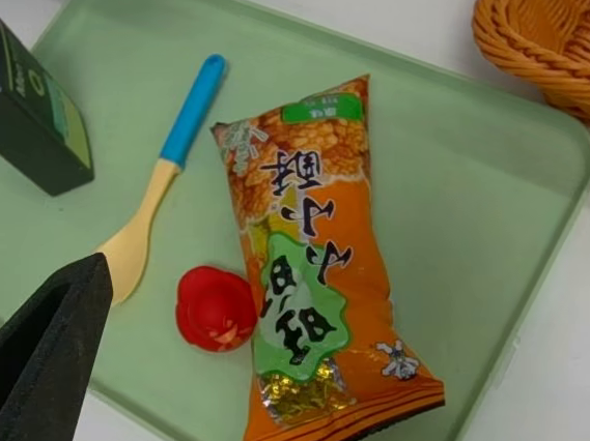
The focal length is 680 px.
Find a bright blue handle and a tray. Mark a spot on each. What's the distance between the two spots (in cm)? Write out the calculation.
Bright blue handle: pixel (203, 90), depth ≈ 42.7 cm
Tray: pixel (484, 160), depth ≈ 39.1 cm
Offset in the image plane ≈ 17.7 cm
Depth offset = 42.7 − 39.1 = 3.6 cm
Distance = √(offset in the image plane² + depth offset²) = √(17.7² + 3.6²) = 18.1 cm
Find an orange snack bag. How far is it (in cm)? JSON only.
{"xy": [341, 380], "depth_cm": 31.9}
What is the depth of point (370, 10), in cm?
44.4
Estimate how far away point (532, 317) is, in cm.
35.9
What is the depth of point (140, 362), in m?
0.395
